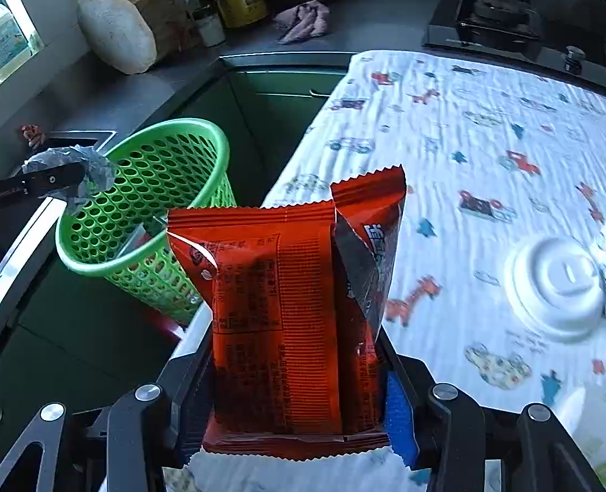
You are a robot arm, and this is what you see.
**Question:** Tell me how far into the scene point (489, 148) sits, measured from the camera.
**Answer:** That's 12 inches.

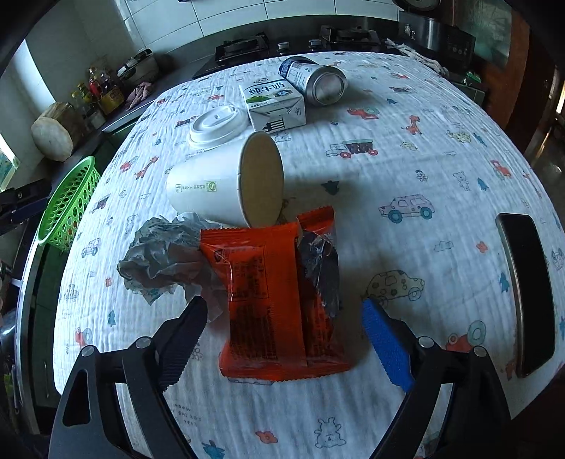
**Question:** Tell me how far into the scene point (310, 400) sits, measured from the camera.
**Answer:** That's 4 inches.

